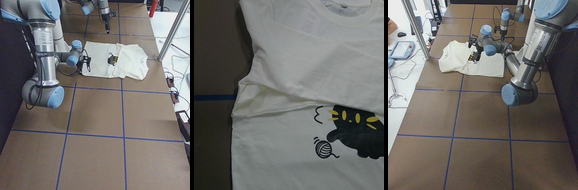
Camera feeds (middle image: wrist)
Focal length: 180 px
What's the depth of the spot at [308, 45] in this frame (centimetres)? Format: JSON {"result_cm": 39.0}
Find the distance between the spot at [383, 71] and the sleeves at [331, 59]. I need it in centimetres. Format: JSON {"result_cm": 12.8}
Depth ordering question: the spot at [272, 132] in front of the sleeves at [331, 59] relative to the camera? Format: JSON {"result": true}
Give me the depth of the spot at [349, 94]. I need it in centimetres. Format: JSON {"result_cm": 37.9}
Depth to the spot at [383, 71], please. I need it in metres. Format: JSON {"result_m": 0.417}
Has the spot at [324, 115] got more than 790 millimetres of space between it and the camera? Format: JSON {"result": false}
